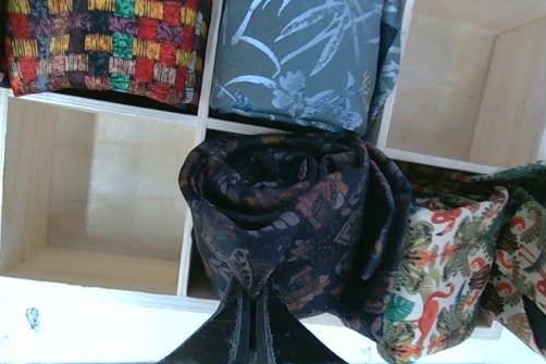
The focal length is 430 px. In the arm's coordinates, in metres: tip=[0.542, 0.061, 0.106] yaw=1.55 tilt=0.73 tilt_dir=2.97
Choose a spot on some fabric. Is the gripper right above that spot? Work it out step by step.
Fabric: at (94, 27)
Where the gripper would land: (234, 241)
Gap right in the picture ≈ -0.052 m
Gap up in the picture ≈ 0.087 m
Picture right, in the arm's axes = (cos(yaw), sin(yaw)) = (cos(1.55), sin(1.55)) = (0.021, 1.000)
Picture up, in the arm's axes = (-sin(yaw), cos(yaw)) = (-1.000, 0.021)
Move = gap right × picture right + gap up × picture up = -0.052 × (0.021, 1.000) + 0.087 × (-1.000, 0.021) = (-0.088, -0.050) m
Target = tip + move = (0.542, 0.061) + (-0.088, -0.050) = (0.454, 0.011) m
Length of the move = √((-0.088)² + (-0.050)²) = 0.101 m
Lined up (within 0.02 m)? 0.101 ≥ 0.02, so no
